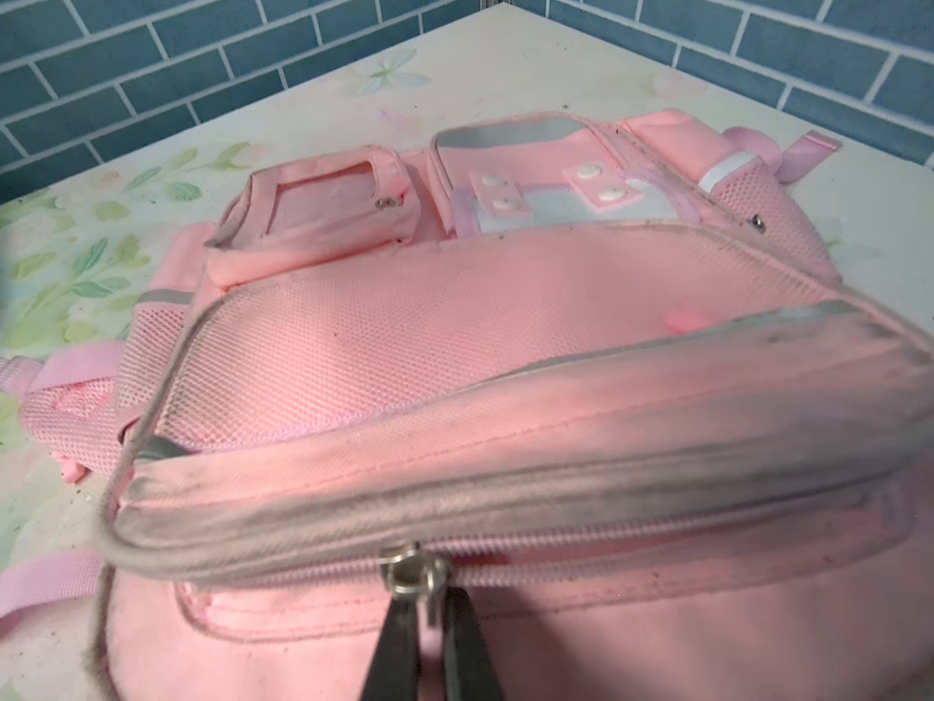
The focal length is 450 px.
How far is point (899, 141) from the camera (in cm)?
36.6
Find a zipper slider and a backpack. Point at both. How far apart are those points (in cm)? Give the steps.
Zipper slider: pixel (416, 574), depth: about 8.0 cm
Backpack: pixel (526, 452), depth: about 9.6 cm
Difference across the image: about 2.9 cm
Depth difference = 9.6 - 8.0 = 1.6 cm
Straight-line distance = sqrt(difference across the image^2 + depth difference^2) = sqrt(2.9^2 + 1.6^2) = 3.3 cm
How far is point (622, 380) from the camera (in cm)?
11.0
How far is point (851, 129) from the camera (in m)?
0.390
